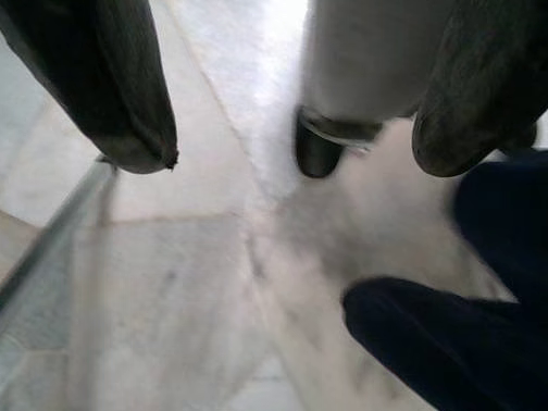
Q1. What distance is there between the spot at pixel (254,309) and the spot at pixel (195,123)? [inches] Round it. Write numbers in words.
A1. Eleven inches

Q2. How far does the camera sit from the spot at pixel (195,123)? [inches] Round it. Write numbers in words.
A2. Twenty-three inches

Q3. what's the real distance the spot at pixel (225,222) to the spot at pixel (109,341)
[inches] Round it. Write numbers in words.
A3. Nine inches

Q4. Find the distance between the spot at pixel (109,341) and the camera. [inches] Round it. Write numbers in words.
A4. Twenty-four inches

